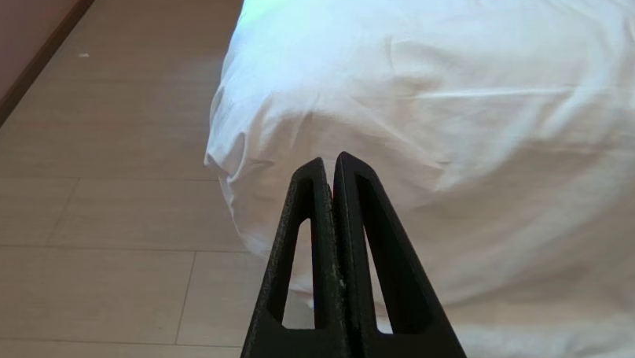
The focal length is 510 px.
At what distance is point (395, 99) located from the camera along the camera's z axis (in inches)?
15.34

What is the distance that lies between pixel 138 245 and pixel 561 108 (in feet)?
2.670

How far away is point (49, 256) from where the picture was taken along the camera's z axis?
952 mm

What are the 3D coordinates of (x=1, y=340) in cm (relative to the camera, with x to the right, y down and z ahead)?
(-53.3, 27.2, 82.5)

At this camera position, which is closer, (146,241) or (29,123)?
(146,241)

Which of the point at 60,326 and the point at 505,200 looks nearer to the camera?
the point at 505,200

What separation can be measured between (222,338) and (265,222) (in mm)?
460

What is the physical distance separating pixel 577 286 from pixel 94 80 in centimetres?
132.1

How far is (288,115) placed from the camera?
0.383 metres

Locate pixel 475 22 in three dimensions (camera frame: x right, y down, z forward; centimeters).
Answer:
(12.3, -12.3, 41.7)

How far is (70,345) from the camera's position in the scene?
821 millimetres

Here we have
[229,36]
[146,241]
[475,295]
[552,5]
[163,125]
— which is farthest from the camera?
[229,36]

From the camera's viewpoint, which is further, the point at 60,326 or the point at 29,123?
the point at 29,123

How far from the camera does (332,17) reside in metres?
0.426

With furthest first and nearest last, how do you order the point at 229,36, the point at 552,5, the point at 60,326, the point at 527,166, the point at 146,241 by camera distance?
the point at 229,36 > the point at 146,241 > the point at 60,326 > the point at 552,5 > the point at 527,166

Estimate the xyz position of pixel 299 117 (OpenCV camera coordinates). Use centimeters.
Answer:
(-1.4, -4.5, 38.2)

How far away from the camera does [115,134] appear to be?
4.029 feet

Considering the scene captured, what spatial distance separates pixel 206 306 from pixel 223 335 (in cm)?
6.7

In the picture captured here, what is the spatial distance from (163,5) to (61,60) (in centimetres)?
43.2

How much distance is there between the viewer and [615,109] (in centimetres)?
38.0

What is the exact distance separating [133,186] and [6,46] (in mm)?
585

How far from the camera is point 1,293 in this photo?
35.06 inches

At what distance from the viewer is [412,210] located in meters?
0.420
